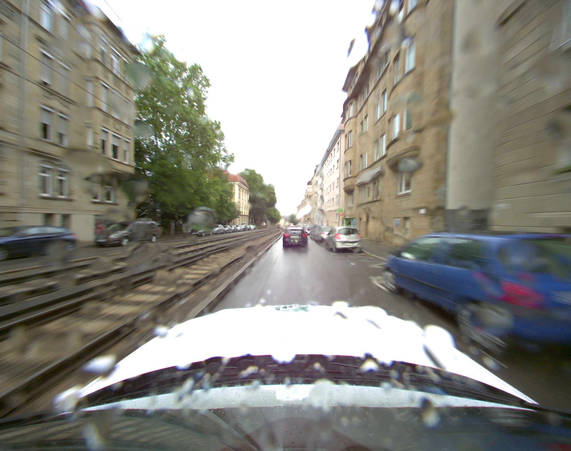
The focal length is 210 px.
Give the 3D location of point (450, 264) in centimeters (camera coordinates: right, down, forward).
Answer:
(249, 61, 330)

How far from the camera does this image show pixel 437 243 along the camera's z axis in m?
3.53

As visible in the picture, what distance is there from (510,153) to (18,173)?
933 inches

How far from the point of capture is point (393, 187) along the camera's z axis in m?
14.5

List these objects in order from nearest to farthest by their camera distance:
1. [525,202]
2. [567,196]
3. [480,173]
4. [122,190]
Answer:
[567,196]
[525,202]
[480,173]
[122,190]

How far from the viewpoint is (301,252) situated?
1233 cm

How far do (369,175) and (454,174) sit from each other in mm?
8753

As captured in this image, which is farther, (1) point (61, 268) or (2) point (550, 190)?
(1) point (61, 268)

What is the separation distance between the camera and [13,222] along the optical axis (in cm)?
1236

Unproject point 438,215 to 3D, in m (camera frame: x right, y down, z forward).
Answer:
(7.12, -0.41, 10.20)

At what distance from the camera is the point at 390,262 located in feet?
16.0

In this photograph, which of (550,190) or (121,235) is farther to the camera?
(121,235)

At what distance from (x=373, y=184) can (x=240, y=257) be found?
13.5m

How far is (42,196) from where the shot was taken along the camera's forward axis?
1371cm

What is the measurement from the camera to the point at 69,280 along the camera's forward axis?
19.5ft

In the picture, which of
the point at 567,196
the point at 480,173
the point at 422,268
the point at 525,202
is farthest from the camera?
the point at 480,173

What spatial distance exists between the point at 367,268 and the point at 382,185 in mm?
10736

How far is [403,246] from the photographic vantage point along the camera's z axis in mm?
4597

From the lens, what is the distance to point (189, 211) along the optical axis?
24.3m

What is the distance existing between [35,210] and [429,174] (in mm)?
23197

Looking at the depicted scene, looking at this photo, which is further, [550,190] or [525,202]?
[525,202]

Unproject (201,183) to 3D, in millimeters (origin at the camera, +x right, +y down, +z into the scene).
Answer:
(-11532, -5238, 28087)

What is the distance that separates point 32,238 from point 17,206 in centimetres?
575
